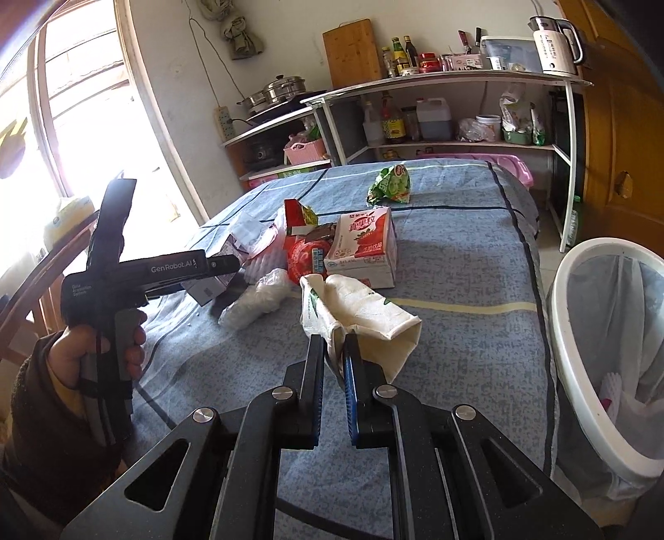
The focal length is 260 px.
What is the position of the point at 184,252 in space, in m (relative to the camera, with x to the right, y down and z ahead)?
(-0.112, -0.021, 0.173)

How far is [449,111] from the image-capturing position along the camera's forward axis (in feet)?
3.069

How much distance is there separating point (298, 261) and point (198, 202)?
1393 mm

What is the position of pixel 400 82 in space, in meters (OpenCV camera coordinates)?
(0.261, -0.736, 0.719)

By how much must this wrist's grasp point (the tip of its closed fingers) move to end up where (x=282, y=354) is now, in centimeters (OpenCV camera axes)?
(-3.6, 1.9, 5.2)

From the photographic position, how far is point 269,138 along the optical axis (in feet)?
4.227

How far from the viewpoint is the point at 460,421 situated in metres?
0.060

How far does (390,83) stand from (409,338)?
0.995m

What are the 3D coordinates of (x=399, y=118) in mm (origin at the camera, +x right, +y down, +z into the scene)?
(345, -806, 1060)

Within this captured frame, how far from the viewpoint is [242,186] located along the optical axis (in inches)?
58.11

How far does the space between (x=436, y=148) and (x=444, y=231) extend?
1122mm

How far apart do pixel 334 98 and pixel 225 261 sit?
1042mm

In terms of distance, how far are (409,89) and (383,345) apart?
1360mm

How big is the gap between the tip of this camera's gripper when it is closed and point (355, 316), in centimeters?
2.1

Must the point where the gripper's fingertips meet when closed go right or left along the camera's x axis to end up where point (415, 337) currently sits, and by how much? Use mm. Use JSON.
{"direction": "right", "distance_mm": 42}

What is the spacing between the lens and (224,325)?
21.1 centimetres

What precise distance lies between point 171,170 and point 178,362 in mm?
1404

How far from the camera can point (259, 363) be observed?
18.0 cm

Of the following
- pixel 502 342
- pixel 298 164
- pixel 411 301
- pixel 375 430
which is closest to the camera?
pixel 375 430

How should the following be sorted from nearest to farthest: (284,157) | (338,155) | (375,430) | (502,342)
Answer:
1. (375,430)
2. (502,342)
3. (338,155)
4. (284,157)

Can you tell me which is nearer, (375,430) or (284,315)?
(375,430)

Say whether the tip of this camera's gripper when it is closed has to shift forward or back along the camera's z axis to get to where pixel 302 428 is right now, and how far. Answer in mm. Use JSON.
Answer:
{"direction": "back", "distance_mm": 60}

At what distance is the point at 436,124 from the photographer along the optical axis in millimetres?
972

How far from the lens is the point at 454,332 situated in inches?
5.88

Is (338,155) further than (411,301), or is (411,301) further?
(338,155)

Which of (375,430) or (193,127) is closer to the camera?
(375,430)

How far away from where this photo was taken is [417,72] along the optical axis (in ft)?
2.760
